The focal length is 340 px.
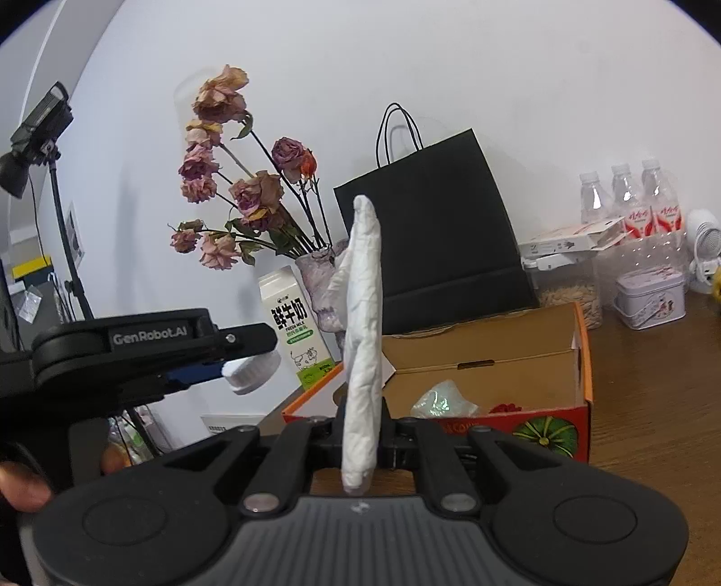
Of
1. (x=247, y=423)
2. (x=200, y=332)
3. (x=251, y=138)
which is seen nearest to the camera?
(x=200, y=332)

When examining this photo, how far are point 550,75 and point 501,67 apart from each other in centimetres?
8.5

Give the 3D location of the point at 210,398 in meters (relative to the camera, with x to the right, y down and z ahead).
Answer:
(-0.556, 0.269, 1.128)

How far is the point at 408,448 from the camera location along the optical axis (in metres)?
0.093

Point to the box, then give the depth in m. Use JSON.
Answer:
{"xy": [487, 356], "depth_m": 0.454}

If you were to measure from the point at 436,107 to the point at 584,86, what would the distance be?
26.9cm

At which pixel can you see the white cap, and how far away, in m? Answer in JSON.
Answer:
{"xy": [253, 372], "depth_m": 0.199}

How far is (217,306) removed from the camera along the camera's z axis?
0.920 meters

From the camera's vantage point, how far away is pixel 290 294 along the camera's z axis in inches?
22.99

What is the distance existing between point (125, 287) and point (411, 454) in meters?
1.512

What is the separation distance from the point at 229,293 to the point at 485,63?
82.1 centimetres

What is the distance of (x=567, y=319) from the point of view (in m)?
0.374

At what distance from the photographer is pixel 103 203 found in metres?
1.080

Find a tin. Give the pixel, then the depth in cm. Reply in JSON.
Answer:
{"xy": [649, 298], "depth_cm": 32.4}

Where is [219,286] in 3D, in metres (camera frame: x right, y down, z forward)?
(-0.401, -0.109, 0.884)

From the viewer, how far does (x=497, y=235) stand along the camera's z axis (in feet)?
1.367

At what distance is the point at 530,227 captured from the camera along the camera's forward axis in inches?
19.37

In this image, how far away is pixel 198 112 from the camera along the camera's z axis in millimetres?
333

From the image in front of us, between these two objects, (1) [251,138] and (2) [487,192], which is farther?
(1) [251,138]

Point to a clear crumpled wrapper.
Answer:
(444, 401)

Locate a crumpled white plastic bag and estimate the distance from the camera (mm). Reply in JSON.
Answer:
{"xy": [363, 316], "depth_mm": 97}

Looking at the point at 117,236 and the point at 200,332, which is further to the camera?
the point at 117,236

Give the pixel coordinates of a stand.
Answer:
(61, 209)
